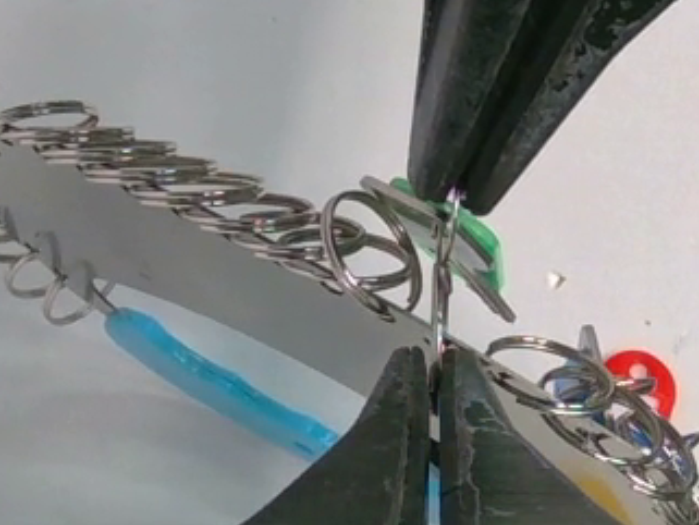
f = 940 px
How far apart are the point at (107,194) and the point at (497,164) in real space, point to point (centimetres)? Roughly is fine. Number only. 7
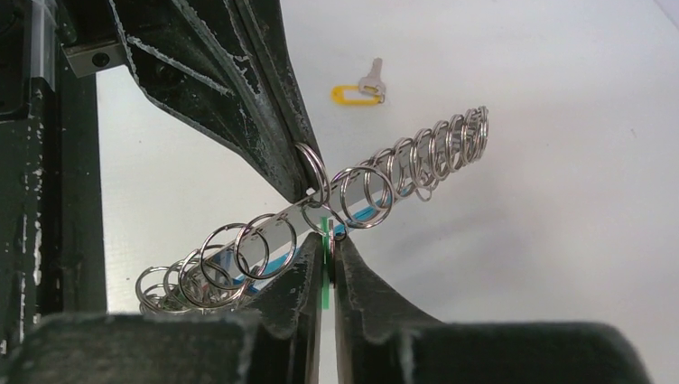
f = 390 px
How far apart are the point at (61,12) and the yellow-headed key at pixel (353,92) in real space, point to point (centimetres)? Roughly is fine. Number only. 27
